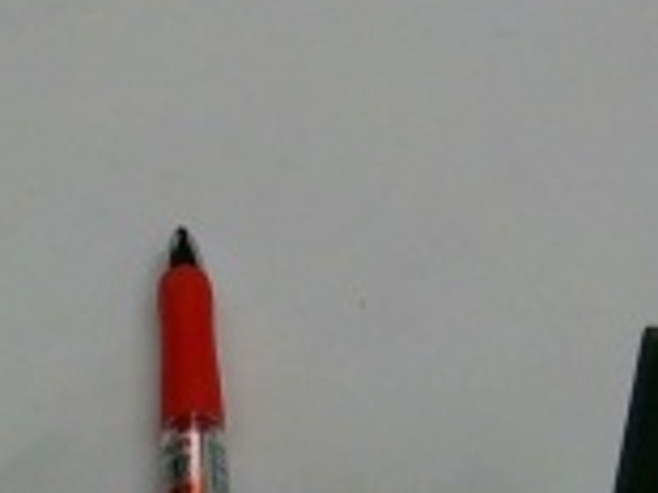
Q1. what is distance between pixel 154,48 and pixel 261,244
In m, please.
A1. Estimated: 0.087 meters.

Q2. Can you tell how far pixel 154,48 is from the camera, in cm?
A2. The depth is 27.3 centimeters.

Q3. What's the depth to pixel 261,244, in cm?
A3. The depth is 21.9 centimeters.

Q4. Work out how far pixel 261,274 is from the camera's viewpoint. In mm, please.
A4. It's 212 millimeters away.

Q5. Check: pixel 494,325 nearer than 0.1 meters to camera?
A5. No

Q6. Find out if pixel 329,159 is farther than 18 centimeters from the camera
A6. Yes

